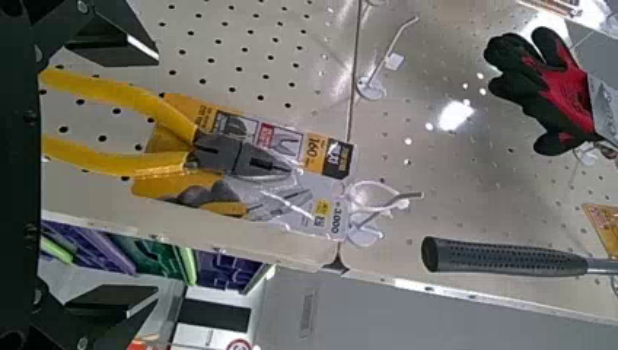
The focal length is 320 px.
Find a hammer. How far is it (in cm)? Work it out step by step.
Pixel: (510, 258)
Edges: (518, 274), (520, 245)
Size in the image = sqrt((520 - 518)^2 + (274 - 245)^2) = 29 px
Real size ≈ 2.2 cm
Distance = focal length * real size / size in the image = 320 * 2.2 / 29 = 24.3 cm
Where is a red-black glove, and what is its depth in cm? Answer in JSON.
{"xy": [547, 80], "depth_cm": 31.4}
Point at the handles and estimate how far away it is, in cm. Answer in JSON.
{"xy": [146, 172], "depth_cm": 17.9}
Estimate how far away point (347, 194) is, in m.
0.212
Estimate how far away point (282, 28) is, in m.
0.371
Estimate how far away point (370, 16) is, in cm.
42.9
